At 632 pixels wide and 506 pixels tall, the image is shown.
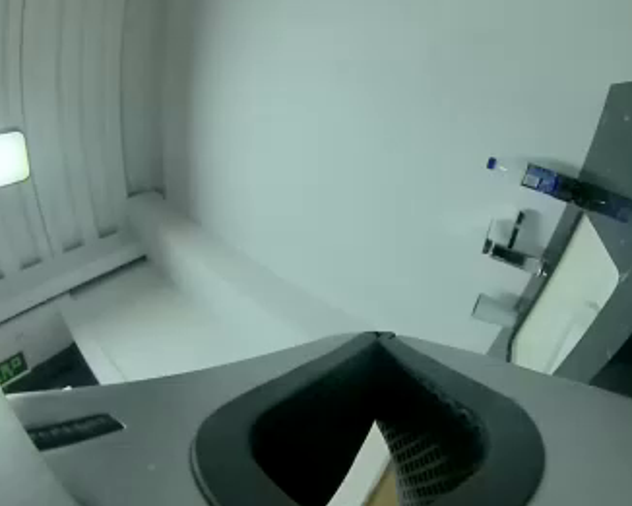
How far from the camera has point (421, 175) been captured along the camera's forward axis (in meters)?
0.93

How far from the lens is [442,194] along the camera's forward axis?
918 millimetres

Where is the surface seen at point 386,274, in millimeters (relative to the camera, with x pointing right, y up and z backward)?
(291, -95, -1219)

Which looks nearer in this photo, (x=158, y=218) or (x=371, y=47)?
(x=371, y=47)

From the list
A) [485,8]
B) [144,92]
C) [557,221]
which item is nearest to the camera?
[485,8]

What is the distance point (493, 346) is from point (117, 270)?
8.556ft

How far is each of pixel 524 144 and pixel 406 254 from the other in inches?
23.67

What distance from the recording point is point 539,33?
501 mm

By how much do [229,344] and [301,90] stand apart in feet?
4.79

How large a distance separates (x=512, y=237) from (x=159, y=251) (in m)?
2.17

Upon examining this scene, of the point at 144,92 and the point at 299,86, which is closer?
the point at 299,86

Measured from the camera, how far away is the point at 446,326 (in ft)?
3.77

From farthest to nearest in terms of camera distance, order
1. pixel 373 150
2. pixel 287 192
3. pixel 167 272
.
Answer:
pixel 167 272 → pixel 287 192 → pixel 373 150

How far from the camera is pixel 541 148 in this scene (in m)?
0.65

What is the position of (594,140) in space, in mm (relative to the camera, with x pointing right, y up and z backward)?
(755, 274, -535)

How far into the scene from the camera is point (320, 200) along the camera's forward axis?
1262 millimetres

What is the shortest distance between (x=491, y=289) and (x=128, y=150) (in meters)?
2.32

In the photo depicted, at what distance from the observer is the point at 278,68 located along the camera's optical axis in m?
1.10

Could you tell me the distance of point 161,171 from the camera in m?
2.12

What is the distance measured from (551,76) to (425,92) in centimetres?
39.5

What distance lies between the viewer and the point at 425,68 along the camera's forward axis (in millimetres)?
753

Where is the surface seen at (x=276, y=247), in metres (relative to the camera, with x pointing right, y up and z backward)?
(-0.211, 0.028, -1.591)
